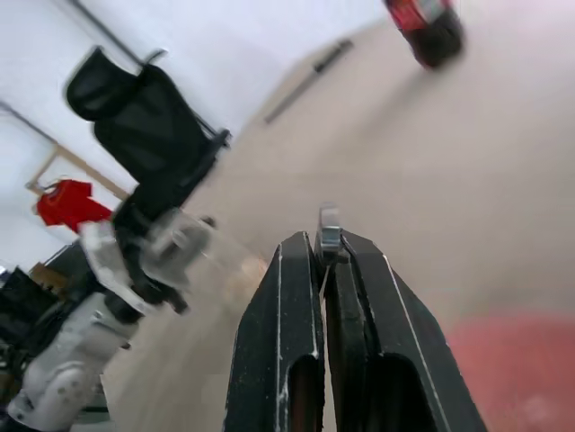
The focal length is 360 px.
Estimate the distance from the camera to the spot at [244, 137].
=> Approx. 78.5 cm.
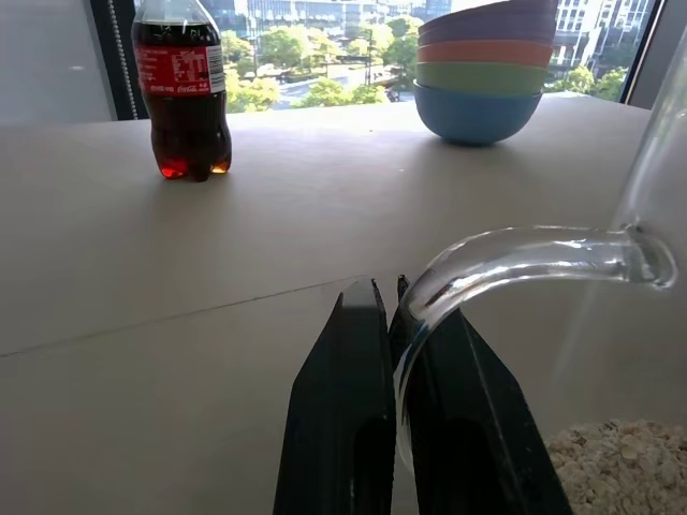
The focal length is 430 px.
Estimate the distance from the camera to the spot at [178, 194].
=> Approx. 31.4 cm.
